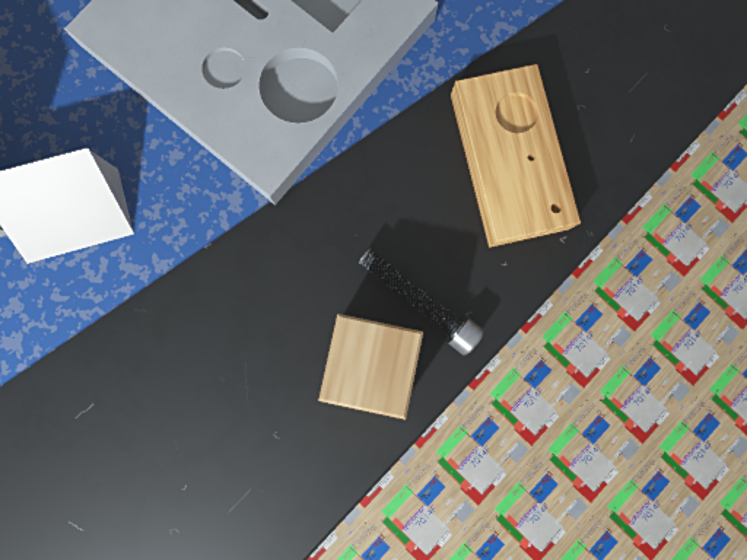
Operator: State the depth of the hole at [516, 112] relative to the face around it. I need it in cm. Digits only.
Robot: 0.4
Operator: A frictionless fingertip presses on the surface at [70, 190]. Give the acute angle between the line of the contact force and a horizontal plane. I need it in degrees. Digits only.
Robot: 49
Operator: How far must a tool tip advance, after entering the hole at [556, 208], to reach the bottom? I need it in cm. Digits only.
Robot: 0.6
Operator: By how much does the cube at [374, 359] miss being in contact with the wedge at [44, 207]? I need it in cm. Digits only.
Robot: 13.1
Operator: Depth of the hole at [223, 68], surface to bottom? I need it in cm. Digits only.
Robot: 0.3
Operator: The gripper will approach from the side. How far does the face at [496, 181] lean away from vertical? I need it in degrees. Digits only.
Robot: 90
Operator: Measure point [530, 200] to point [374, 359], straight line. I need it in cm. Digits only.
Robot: 12.7
